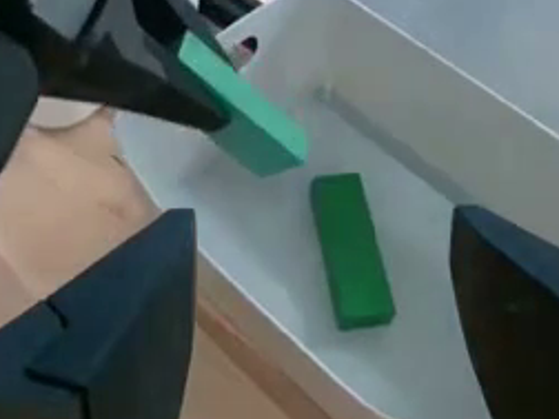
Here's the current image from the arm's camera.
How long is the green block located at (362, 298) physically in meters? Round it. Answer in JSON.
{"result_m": 0.08}
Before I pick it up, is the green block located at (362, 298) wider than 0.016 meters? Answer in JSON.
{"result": true}
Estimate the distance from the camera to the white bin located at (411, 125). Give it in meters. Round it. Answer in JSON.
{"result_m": 0.37}
